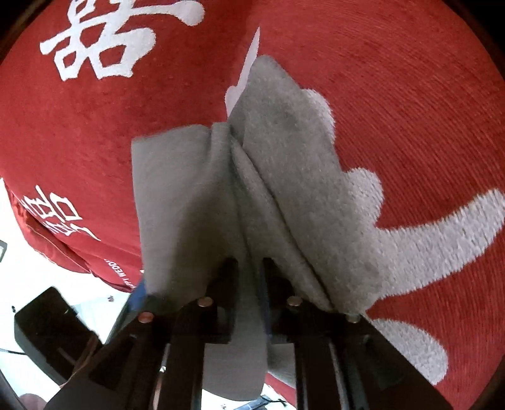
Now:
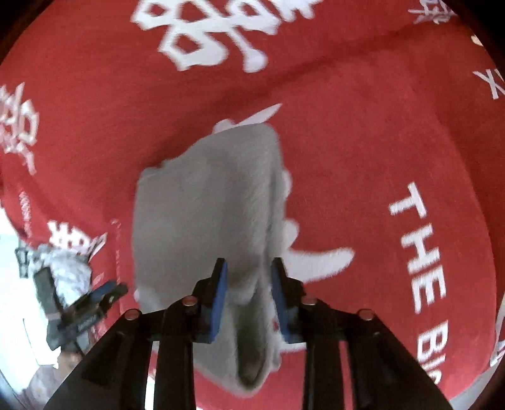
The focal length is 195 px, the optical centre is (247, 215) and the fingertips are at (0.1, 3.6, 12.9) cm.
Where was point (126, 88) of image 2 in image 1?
[106, 126]
